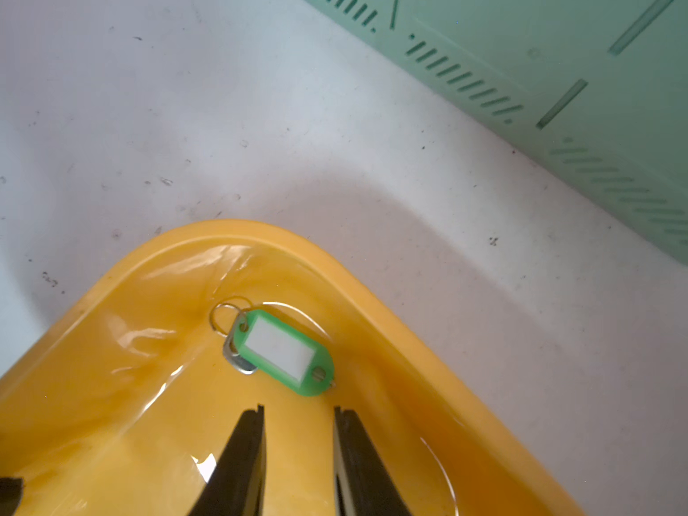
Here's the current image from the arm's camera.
Judging by eye, the spot at x=372, y=478 is 2.6 inches from the camera.
When the spot at x=260, y=438 and the spot at x=584, y=183 are compared by distance to the camera, the closer is the spot at x=260, y=438.
The distance from the camera to the spot at x=396, y=249 is 5.8 inches.
From the viewpoint of this photo, the spot at x=327, y=92 is 6.5 inches away.
The vector from the spot at x=400, y=51 to the spot at x=118, y=397 has a length of 8.2 inches.
The direct distance between the spot at x=372, y=478 and the spot at x=584, y=183 works out to 5.9 inches.
Looking through the camera, the spot at x=118, y=397 is about 4.8 inches away.
